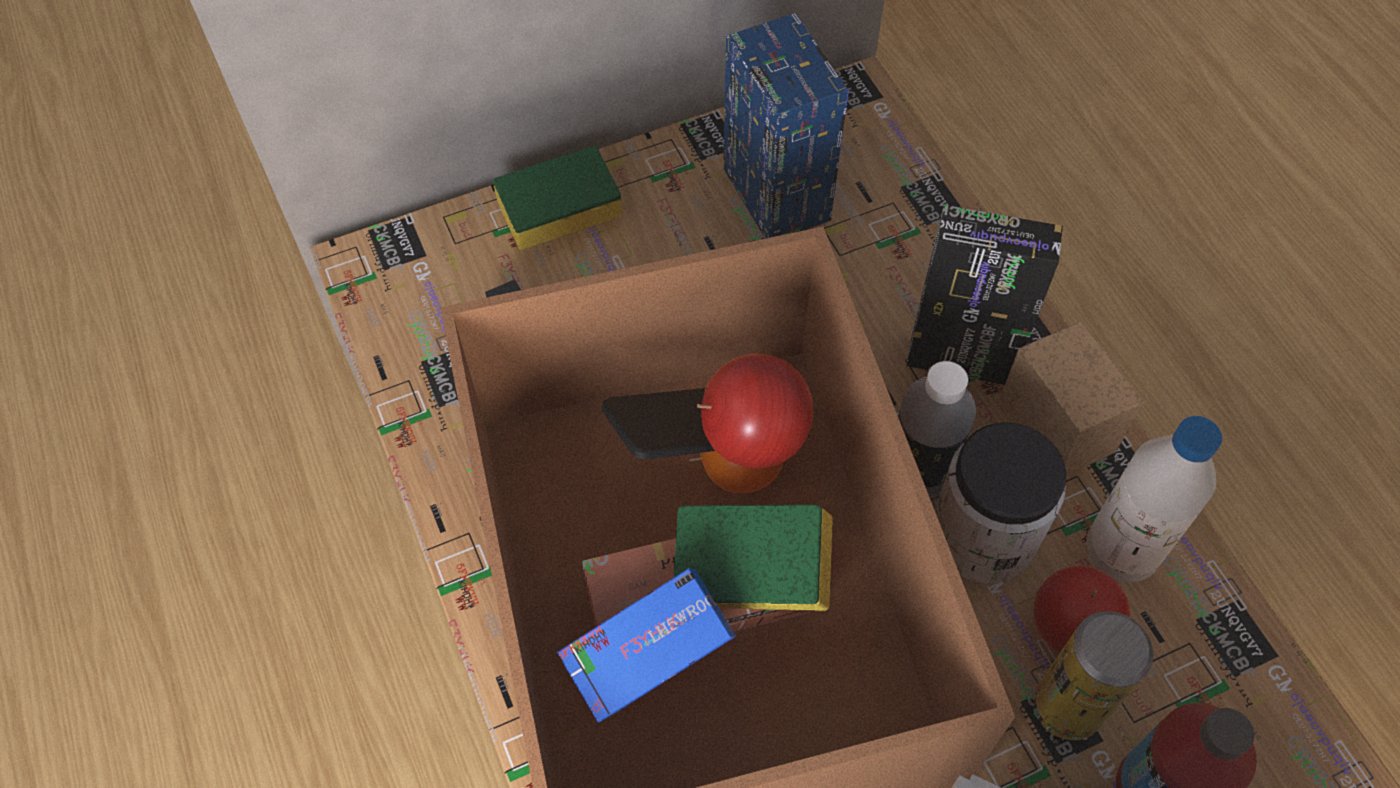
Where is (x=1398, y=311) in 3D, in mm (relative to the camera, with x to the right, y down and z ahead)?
(1051, -124, 1958)

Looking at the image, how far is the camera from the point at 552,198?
47.42 inches

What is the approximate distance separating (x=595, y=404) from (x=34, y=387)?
1167mm

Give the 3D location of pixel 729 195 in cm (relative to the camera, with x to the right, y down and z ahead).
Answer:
(2.8, -19.0, 124.7)

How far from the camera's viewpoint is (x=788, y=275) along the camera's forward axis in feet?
3.420

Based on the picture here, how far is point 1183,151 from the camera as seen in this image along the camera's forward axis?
212.1cm

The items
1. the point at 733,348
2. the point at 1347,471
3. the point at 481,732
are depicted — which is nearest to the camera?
the point at 733,348

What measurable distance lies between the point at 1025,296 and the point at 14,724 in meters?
1.369

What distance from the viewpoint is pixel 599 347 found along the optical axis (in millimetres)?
1060

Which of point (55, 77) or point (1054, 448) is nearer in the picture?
point (1054, 448)

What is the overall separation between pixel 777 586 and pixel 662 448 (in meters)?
0.144

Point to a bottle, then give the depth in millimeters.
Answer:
(937,420), 991 millimeters

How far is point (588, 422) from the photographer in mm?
1115

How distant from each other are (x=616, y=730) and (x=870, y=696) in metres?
0.194

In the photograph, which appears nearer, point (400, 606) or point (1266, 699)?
point (1266, 699)

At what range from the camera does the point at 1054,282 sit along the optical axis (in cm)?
198.7

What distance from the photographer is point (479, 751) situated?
5.317 feet

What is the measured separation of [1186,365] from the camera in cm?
191.0
